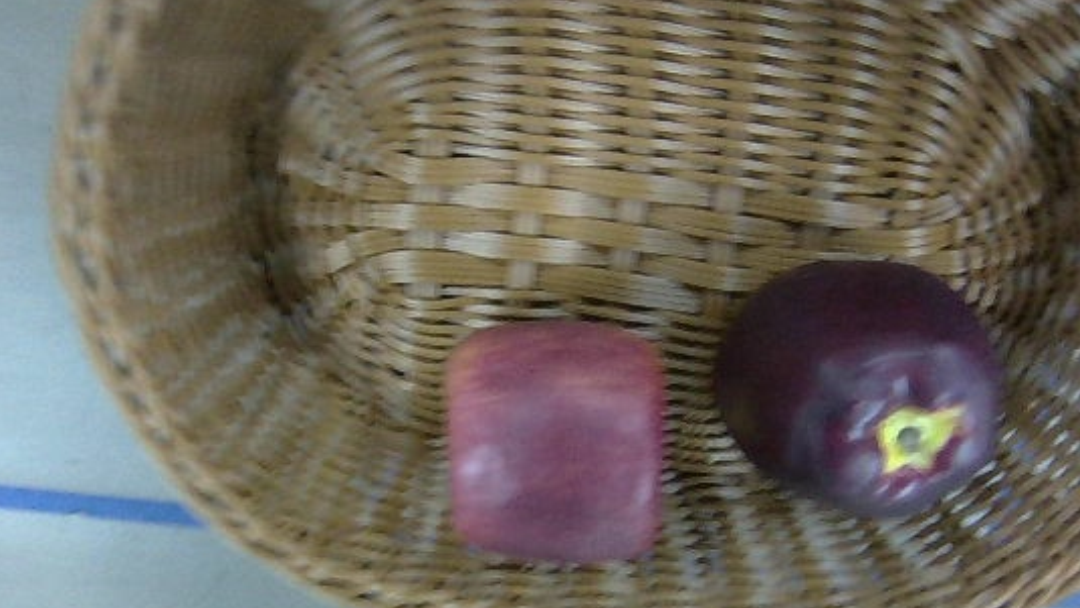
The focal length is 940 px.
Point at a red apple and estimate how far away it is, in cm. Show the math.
Pixel: (552, 398)
Endpoints: (555, 322), (555, 560)
Size in the image = 560 - 322 = 238 px
Real size ≈ 7.1 cm
Distance = focal length × real size / size in the image = 940 × 7.1 / 238 = 28.0 cm
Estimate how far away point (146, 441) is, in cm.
27.7
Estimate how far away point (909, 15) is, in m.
0.30
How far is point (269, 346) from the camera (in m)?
0.32
